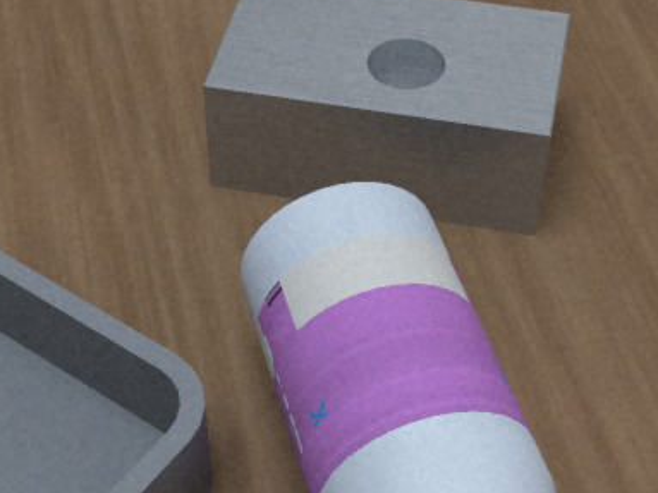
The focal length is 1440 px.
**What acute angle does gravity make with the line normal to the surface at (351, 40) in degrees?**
0

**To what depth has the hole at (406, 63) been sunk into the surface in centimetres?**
0.8

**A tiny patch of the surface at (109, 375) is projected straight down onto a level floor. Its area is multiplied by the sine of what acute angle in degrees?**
0

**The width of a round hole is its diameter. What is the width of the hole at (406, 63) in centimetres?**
1.8

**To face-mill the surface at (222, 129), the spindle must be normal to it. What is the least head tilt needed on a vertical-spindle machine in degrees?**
90

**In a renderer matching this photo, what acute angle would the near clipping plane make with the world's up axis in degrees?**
47

